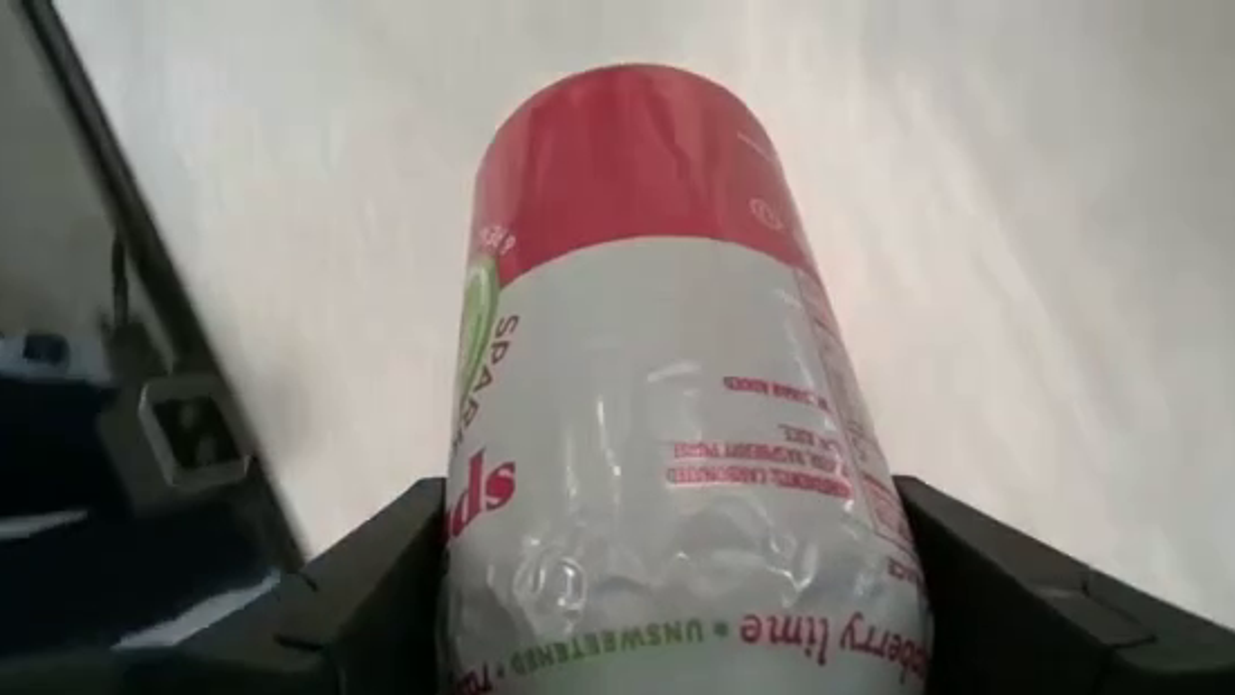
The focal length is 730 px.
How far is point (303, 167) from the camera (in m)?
0.336
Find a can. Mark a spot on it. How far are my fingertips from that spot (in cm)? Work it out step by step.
Where the fingertips would meet: pixel (671, 528), depth ~ 10.9 cm
Can: pixel (684, 619), depth ~ 7.5 cm
Forward = object depth - fingertip depth = 7.5 - 10.9 = -3.4 cm
Right of the fingertips ~ -0.2 cm
Down from the fingertips ~ 0.4 cm
Straight-line distance = sqrt(forward**2 + right**2 + down**2) = sqrt((-3.4)**2 + (-0.2)**2 + 0.4**2) = 3.4 cm
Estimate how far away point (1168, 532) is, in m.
0.275
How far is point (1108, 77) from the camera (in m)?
0.268
